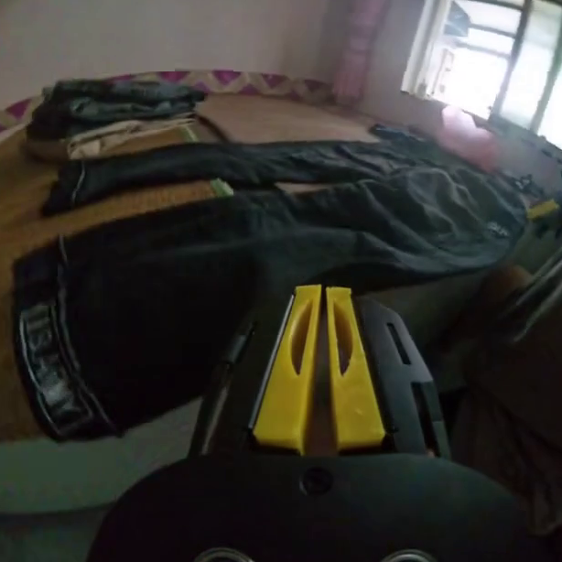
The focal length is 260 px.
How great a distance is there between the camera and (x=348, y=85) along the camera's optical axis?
1992 mm

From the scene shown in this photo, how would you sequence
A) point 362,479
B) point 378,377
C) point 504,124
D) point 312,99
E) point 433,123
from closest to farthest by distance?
1. point 362,479
2. point 378,377
3. point 504,124
4. point 433,123
5. point 312,99

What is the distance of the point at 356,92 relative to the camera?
2.023 m

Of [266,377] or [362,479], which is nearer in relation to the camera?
[362,479]

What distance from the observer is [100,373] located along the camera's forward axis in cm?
16.6

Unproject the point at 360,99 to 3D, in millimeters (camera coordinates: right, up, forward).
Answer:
(696, 1760, 2061)

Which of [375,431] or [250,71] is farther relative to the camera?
[250,71]

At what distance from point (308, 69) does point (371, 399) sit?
291.5cm

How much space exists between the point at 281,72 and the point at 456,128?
172.5cm

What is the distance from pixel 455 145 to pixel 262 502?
1774 mm

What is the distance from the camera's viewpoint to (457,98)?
144.2 centimetres

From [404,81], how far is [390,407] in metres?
2.547

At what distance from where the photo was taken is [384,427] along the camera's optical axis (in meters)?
0.059

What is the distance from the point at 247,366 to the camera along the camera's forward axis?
83mm

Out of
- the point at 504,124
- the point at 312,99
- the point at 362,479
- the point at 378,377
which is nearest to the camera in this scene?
the point at 362,479

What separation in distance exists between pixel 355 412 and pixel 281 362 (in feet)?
0.096

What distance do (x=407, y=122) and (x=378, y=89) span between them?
1.476 ft

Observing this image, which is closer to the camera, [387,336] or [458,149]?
[387,336]

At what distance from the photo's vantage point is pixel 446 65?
1395 mm

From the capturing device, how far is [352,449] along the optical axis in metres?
0.057

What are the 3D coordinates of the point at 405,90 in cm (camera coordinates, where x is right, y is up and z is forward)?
(98.3, 164.4, 168.1)

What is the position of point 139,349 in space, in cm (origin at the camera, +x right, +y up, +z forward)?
(-11.3, -5.2, 18.8)

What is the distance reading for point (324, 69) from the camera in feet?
6.888
